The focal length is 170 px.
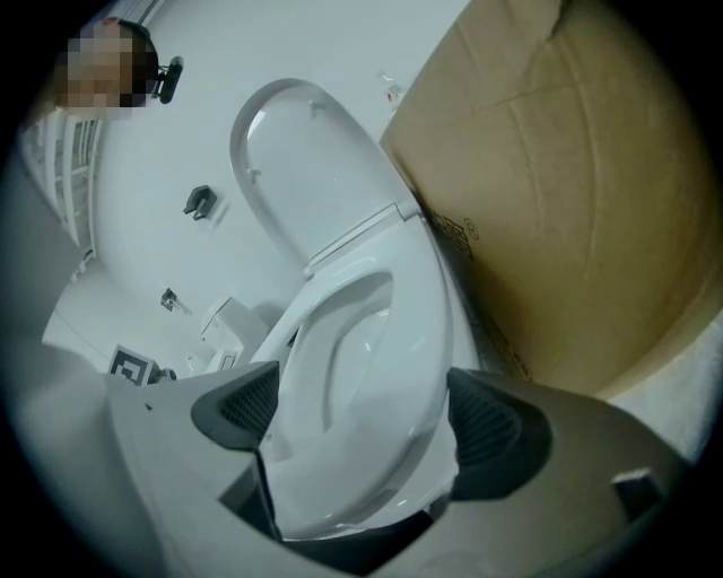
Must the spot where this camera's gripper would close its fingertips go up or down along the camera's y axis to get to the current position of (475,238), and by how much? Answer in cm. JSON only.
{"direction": "up", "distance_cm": 11.8}

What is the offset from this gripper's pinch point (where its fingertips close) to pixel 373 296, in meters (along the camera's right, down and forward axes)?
(0.031, -0.027, 0.291)

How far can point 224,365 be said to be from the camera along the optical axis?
0.638m

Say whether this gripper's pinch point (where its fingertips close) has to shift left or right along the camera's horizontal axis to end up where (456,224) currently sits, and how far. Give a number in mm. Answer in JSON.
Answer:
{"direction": "right", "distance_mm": 156}

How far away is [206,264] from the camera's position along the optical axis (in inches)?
34.21

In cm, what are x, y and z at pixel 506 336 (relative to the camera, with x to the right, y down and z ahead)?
(27.0, 9.7, 25.7)

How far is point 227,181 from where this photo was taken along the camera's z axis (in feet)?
1.985

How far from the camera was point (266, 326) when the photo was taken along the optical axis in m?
0.951

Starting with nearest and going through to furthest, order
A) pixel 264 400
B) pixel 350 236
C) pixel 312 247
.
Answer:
pixel 264 400, pixel 350 236, pixel 312 247

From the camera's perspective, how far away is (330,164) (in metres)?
0.363

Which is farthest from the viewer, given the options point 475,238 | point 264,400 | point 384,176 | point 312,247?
point 312,247

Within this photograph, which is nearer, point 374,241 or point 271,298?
point 374,241

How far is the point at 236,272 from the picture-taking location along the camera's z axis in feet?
2.971

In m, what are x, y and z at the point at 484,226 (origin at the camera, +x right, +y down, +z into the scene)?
(0.139, -0.068, 0.166)

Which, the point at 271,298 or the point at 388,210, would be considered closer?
the point at 388,210

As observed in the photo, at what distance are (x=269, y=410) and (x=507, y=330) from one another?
0.346 metres

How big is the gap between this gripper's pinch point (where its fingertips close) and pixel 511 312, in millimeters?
241

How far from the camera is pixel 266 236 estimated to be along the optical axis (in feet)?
2.558

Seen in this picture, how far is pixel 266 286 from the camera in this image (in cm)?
96.7

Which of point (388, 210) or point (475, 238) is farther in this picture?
point (388, 210)

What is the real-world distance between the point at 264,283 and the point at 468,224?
1.060 metres

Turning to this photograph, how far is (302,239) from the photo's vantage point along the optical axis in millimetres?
484

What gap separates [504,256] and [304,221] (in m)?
0.466

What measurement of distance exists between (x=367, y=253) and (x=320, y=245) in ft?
0.596

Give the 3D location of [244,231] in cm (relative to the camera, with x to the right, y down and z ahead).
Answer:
(-61.7, -27.8, 76.0)

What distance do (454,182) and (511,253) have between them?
0.105 metres

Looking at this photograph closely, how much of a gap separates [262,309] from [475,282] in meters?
1.232
